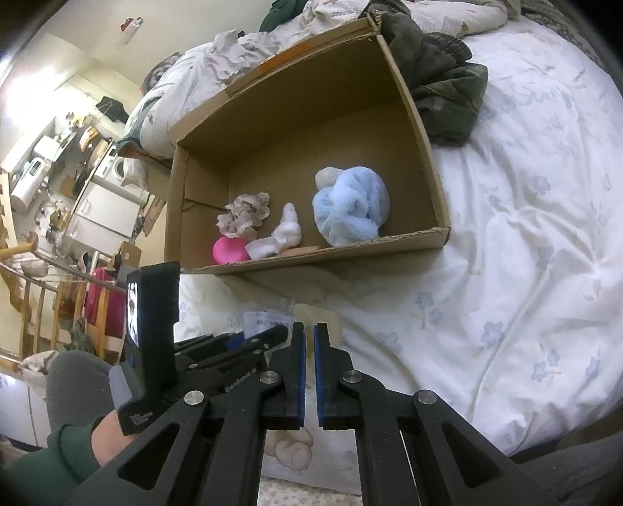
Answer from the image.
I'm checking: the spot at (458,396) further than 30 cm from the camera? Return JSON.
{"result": false}
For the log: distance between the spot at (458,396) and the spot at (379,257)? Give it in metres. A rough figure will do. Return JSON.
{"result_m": 0.14}
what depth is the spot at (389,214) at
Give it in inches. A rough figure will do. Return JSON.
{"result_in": 8}
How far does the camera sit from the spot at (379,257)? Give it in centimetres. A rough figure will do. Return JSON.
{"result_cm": 21}
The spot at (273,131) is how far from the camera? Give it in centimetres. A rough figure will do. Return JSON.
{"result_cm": 27}
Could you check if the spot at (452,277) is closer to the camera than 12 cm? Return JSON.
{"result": false}
